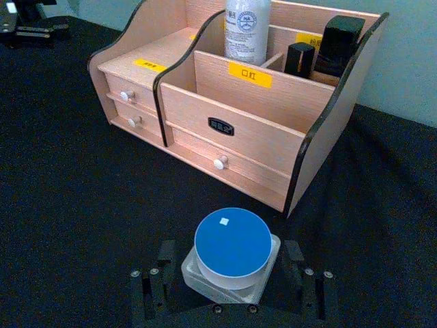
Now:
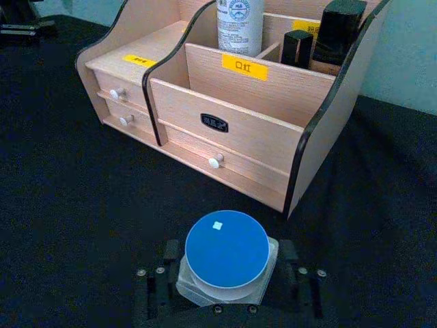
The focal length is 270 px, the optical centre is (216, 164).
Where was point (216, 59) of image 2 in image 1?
[223, 67]
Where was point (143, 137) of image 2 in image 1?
[149, 137]
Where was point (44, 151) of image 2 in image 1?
[53, 149]
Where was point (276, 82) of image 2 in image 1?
[279, 90]
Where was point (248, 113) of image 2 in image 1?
[254, 118]
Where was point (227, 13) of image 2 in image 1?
[235, 24]
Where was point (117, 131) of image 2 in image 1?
[124, 131]
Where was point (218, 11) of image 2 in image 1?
[227, 22]
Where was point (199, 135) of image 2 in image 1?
[205, 137]
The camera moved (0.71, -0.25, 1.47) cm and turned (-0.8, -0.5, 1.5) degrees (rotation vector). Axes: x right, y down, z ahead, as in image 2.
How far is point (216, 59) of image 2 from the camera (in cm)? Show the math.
Same point in image 1: (223, 67)
Lens distortion: small
Corrected for the turn = (223, 67) rotated by (0.8, 0.5, -1.5) degrees = (223, 63)
Shift in x = 223 − 216 = 7 px, too small to triangulate
Estimated depth ≈ 27.0 cm
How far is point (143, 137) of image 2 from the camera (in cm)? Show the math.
Same point in image 1: (149, 137)
Lens distortion: small
Corrected for the turn = (149, 137) rotated by (0.8, 0.5, -1.5) degrees = (151, 135)
Shift in x = 151 − 143 = 8 px, too small to triangulate
Estimated depth ≈ 33.4 cm
